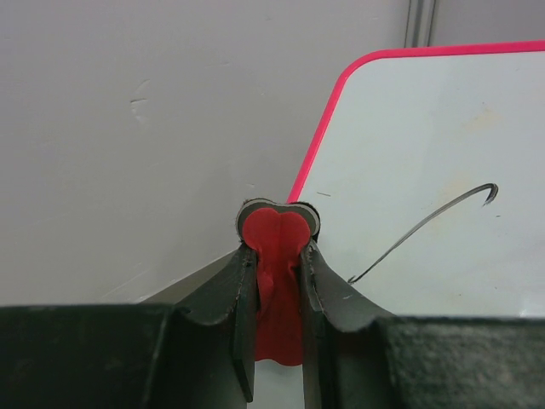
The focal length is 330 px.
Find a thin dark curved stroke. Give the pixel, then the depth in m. <461, 198>, 0.148 m
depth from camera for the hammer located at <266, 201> This photo doesn't show any hammer.
